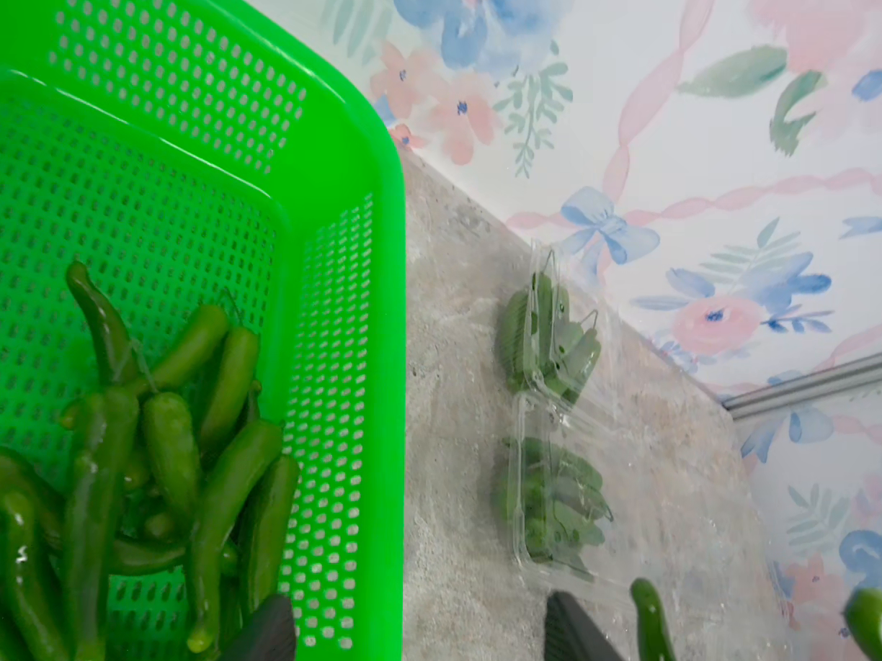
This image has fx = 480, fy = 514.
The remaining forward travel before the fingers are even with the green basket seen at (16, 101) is 9in.
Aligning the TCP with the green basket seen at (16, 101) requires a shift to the left.
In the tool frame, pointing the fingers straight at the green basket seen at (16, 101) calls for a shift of 9in to the left and 3in up.
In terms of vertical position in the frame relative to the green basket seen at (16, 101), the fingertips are further down.
